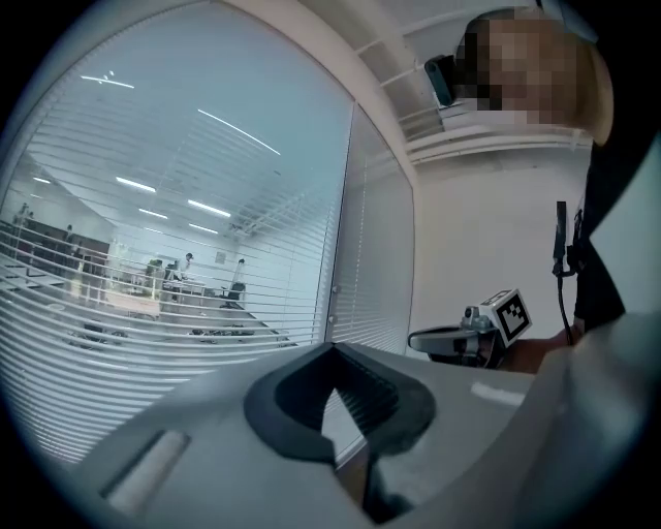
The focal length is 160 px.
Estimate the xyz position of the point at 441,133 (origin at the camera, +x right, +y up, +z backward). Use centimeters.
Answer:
(115.0, 138.1, -116.1)

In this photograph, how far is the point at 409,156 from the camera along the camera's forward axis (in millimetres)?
1500

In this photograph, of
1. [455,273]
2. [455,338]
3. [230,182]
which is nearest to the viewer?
[455,338]

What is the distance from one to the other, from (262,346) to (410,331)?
1360 mm

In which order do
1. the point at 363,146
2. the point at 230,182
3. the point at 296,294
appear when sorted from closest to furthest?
1. the point at 230,182
2. the point at 296,294
3. the point at 363,146

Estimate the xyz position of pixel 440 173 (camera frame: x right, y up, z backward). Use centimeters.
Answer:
(129.7, 109.8, -150.5)

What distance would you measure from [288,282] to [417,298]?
1319 millimetres

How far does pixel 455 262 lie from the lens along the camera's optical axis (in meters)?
1.242

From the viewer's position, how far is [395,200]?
107.8 cm

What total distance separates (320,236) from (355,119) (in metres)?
0.835

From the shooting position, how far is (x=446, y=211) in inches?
54.79

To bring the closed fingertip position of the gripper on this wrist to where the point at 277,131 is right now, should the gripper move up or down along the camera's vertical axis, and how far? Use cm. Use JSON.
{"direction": "up", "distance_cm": 48.6}

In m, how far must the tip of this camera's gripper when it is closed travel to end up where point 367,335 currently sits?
0.740

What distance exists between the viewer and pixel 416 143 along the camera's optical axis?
138.7 centimetres

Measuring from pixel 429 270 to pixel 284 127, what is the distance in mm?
1533

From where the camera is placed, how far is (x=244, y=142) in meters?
0.333

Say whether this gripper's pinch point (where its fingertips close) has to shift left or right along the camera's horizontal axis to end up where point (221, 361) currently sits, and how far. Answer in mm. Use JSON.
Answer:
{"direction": "left", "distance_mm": 264}

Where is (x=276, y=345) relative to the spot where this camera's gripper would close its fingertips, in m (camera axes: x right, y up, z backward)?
(-0.171, -0.183, -0.297)

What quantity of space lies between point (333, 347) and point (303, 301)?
16.12 inches

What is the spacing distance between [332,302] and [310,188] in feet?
1.367

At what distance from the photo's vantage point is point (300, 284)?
0.483 meters

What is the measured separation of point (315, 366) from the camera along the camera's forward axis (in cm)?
8.1

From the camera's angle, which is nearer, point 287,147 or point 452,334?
point 452,334

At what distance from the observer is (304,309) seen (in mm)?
491

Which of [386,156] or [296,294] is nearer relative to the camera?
[296,294]

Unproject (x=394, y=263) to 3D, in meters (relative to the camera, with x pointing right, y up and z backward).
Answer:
(0.412, 0.000, -1.010)
